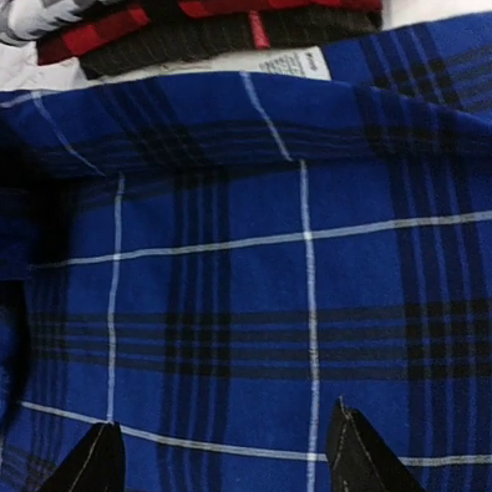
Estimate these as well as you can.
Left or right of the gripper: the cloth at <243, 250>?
right
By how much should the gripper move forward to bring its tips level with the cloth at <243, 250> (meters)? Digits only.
0.131
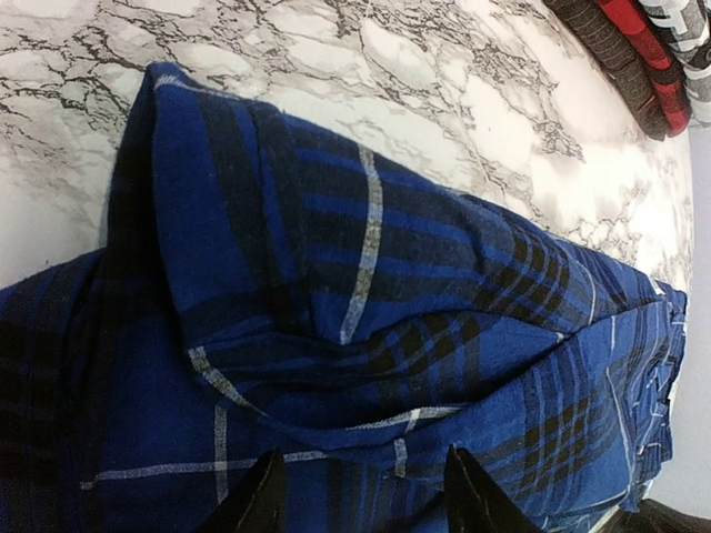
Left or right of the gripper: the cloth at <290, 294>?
left
